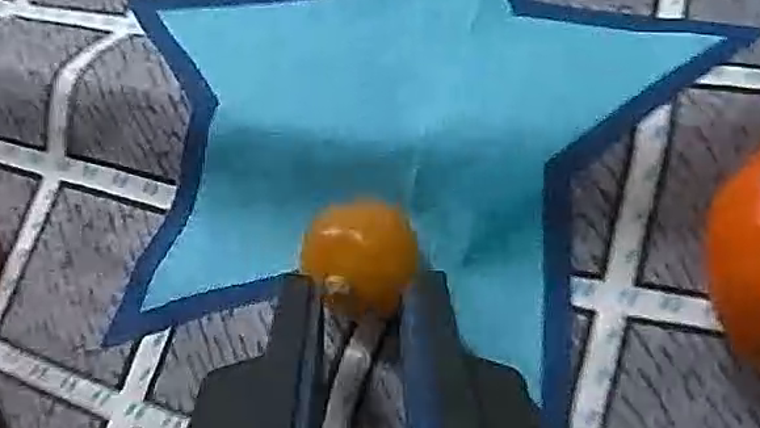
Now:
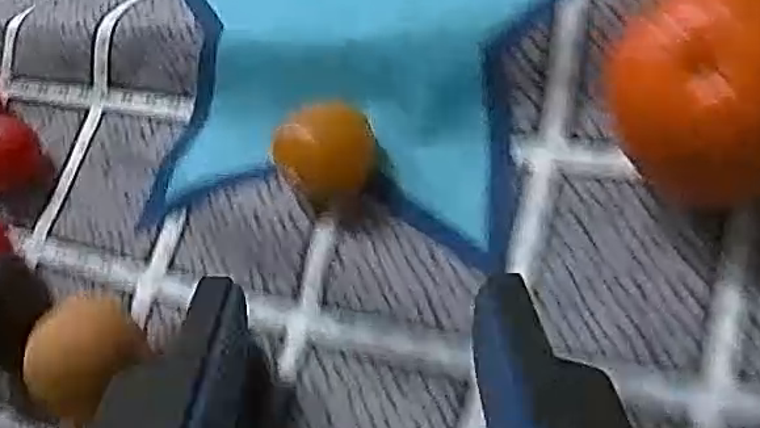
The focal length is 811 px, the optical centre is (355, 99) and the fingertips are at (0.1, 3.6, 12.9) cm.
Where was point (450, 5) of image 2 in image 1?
[497, 100]
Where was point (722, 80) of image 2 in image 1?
out of view
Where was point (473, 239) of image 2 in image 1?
[527, 393]
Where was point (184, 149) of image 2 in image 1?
[165, 248]
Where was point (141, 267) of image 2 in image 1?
[112, 392]
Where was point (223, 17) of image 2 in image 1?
[214, 85]
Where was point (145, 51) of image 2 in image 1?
[114, 119]
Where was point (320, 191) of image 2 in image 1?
[357, 305]
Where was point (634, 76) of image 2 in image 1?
[747, 242]
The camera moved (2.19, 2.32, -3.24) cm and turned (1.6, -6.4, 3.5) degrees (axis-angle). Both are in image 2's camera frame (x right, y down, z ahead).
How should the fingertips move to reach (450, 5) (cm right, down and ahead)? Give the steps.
In image 1: (497, 100)
Lens distortion: small
Corrected for the turn = (497, 100) rotated by (-1.6, 6.4, -3.5) degrees = (593, 111)
Parallax in x = 593 − 450 = 143 px
Pixels from centre = 593 − 355 = 238 px
Depth = (focal length × move right − pixels from centre × move ahead) / parallax = (811 × 2.19 − 238 × (-3.24)) / 143 = (1776.09 − (-771.12)) / 143 = 2547.21 / 143 = 17.8 cm
Right of the camera = (x − centre x) × depth / focal length = (450 − 355) × 17.8 / 811 = 2.1 cm
Down from the camera = (y − centre y) × depth / focal length = (5 − 99) × 17.8 / 811 = -2.1 cm
Offset = (right, down, depth) − fingertips = (2.1, -2.1, 17.8) − (0.1, 3.6, 12.9) = (2.0, -5.7, 4.9) cm
If I closed now, would that point be between the fingertips? no
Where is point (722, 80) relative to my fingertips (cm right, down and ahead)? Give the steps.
In image 1: out of view, so can't triangulate
Depth ≈ 11.5 cm
Right of the camera ≈ 5.6 cm
Down from the camera ≈ -0.3 cm
Offset = (right, down, depth) − fingertips = (5.6, -0.3, 11.5) − (0.1, 3.6, 12.9) = (5.5, -3.9, -1.4) cm
If I closed now, would that point be between the fingertips? no
